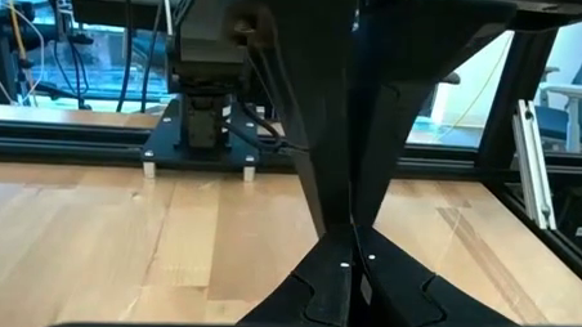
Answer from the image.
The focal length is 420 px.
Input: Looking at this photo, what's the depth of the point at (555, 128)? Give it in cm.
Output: It's about 204.6 cm away.
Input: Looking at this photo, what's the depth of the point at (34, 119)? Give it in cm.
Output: It's about 52.6 cm away.
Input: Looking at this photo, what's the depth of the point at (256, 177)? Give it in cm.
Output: It's about 47.7 cm away.
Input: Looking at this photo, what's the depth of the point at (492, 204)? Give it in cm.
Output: It's about 47.2 cm away.
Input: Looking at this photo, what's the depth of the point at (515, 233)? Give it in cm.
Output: It's about 41.8 cm away.
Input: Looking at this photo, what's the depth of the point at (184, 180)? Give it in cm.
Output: It's about 45.2 cm away.
